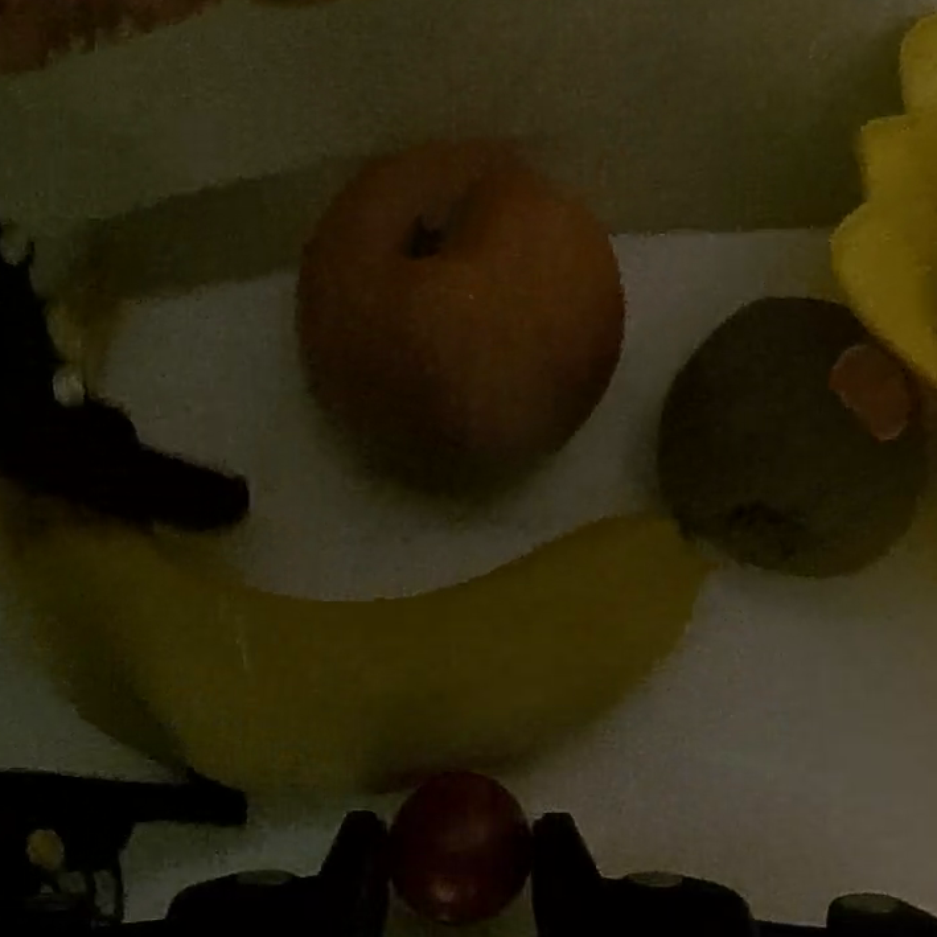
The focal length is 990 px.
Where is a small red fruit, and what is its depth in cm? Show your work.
Position in the image: (460, 845)
Edge pixels: (460, 771), (460, 925)
Size in the image = 925 − 771 = 154 px
Real size ≈ 2.2 cm
Depth = focal length × real size / size in the image = 990 × 2.2 / 154 = 14.1 cm
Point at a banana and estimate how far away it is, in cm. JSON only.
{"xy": [369, 677], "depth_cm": 18.0}
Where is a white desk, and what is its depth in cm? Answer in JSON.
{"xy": [779, 749], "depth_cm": 20.1}
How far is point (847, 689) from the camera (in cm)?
20.7
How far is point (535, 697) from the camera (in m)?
0.184
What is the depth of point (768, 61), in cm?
21.5
